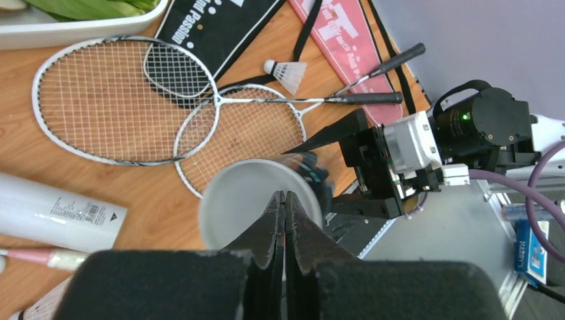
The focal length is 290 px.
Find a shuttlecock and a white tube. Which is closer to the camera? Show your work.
Shuttlecock: at (287, 71), depth ≈ 53.0 cm
White tube: at (50, 216), depth ≈ 32.8 cm
Compare the depths: 32.8 < 53.0
Closer: white tube
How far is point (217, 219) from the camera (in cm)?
15.7
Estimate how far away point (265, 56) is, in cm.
55.8
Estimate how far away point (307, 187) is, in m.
0.15
